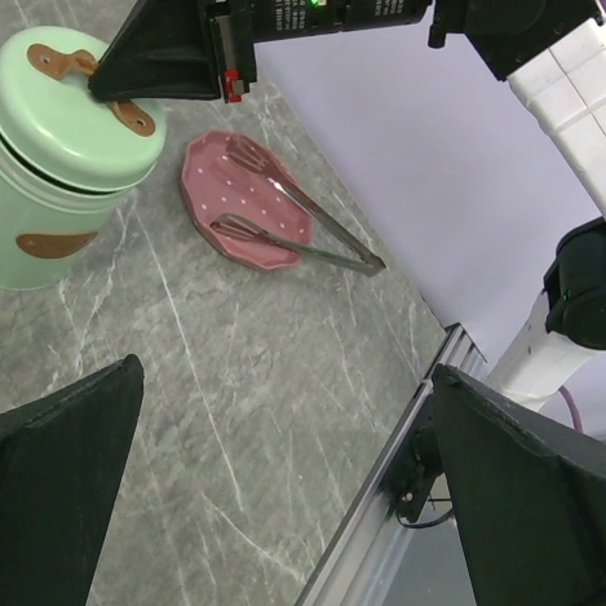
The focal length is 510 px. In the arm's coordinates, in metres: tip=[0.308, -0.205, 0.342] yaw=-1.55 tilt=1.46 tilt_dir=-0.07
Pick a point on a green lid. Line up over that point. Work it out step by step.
Green lid: at (67, 135)
Going straight down, the gripper lands at: (14, 515)
Error right in the picture ≈ -0.067 m (measured in the arm's xy plane; from this camera angle, the point appears right of the landing spot)
Error up in the picture ≈ 0.176 m
Picture right, in the arm's axes = (cos(yaw), sin(yaw)) = (cos(-1.55), sin(-1.55)) = (0.021, -1.000)
Picture up, in the arm's axes = (-sin(yaw), cos(yaw)) = (1.000, 0.021)
Move = error right × picture right + error up × picture up = -0.067 × (0.021, -1.000) + 0.176 × (1.000, 0.021) = (0.175, 0.071) m
New position = tip + move = (0.308, -0.205) + (0.175, 0.071) = (0.483, -0.134) m
Length of the move = √(0.175² + 0.071²) = 0.189 m
Lined up before moving (within 0.02 m)? 0.189 ≥ 0.02, so no
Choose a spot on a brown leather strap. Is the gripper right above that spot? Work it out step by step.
Brown leather strap: at (53, 63)
Going straight down, the gripper lands at: (14, 515)
Error right in the picture ≈ -0.088 m (measured in the arm's xy plane; from this camera angle, the point appears right of the landing spot)
Error up in the picture ≈ 0.219 m
Picture right, in the arm's axes = (cos(yaw), sin(yaw)) = (cos(-1.55), sin(-1.55)) = (0.021, -1.000)
Picture up, in the arm's axes = (-sin(yaw), cos(yaw)) = (1.000, 0.021)
Move = error right × picture right + error up × picture up = -0.088 × (0.021, -1.000) + 0.219 × (1.000, 0.021) = (0.217, 0.093) m
New position = tip + move = (0.308, -0.205) + (0.217, 0.093) = (0.525, -0.112) m
Length of the move = √(0.217² + 0.093²) = 0.236 m
Lined up (within 0.02 m)? 0.236 ≥ 0.02, so no
